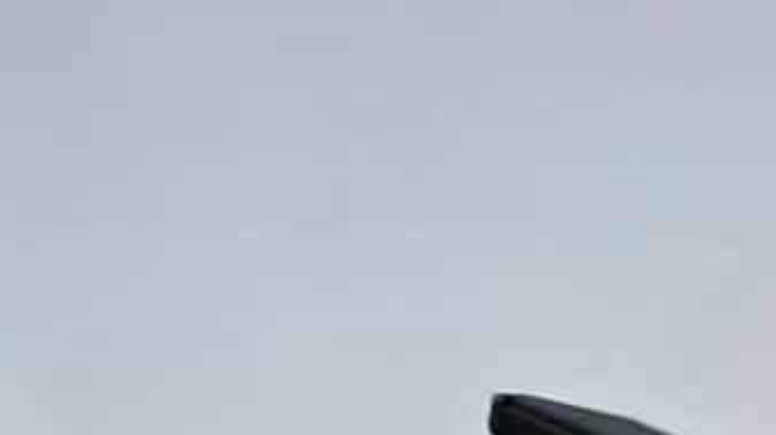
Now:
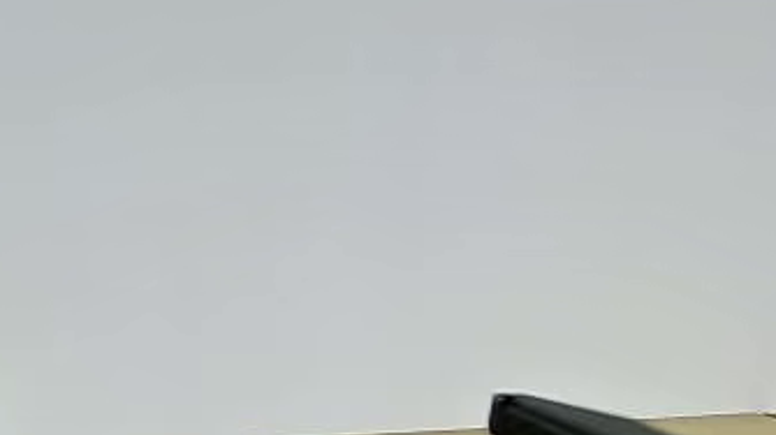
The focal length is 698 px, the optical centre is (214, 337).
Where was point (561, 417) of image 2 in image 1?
on the gripper
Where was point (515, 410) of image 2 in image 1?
on the gripper
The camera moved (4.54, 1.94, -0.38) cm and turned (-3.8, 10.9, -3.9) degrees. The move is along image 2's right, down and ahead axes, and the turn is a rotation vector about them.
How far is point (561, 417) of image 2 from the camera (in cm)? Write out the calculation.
Same point in image 1: it moves with the camera, so can't triangulate
Depth by eye ≈ 8.2 cm
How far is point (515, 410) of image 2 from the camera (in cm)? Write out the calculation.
Same point in image 1: it moves with the camera, so can't triangulate
Depth by eye ≈ 9.3 cm
